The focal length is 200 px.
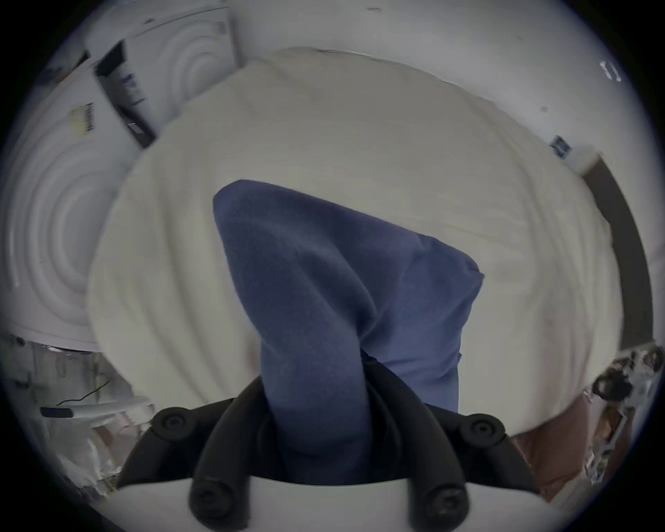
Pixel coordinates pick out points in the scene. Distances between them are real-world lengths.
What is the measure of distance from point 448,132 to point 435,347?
15.16 inches

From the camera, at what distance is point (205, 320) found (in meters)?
0.165

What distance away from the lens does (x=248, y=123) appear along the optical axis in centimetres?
25.3

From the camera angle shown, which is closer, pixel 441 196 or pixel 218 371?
pixel 218 371

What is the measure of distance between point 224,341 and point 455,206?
0.314 meters

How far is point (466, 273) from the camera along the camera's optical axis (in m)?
0.193

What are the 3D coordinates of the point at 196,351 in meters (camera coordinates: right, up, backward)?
(-0.138, -0.086, -0.156)

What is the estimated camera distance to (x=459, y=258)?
196 mm

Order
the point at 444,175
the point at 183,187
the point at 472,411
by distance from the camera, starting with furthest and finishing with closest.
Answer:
1. the point at 444,175
2. the point at 183,187
3. the point at 472,411

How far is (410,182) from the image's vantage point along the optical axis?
0.228 meters

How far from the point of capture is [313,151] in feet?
0.770

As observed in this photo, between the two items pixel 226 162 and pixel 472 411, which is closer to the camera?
pixel 472 411

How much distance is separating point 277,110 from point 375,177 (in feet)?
0.742

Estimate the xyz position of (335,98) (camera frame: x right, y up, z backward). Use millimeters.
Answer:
(5, 323, -287)

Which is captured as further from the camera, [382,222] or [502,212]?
[502,212]

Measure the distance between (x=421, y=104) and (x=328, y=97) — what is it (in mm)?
214

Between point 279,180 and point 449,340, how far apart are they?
0.867ft

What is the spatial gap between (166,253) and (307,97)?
1.181ft

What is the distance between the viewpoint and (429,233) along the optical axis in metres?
0.207

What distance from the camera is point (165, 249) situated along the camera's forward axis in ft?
0.601

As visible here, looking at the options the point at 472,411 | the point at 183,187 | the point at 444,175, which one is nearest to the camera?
the point at 472,411

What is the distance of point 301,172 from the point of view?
0.222 m

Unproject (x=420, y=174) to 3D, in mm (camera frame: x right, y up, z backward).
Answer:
(120, 127, -234)
